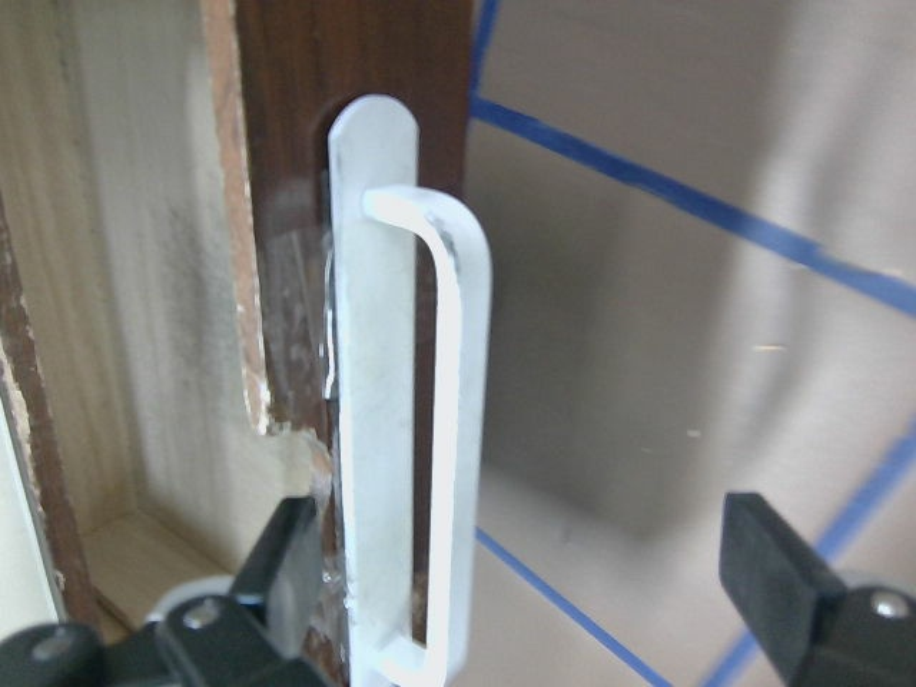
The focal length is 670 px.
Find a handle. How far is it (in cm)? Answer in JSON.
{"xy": [379, 206], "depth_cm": 15.7}
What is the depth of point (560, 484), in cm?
35.8
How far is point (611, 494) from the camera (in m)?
0.339
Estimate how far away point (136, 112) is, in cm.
29.1
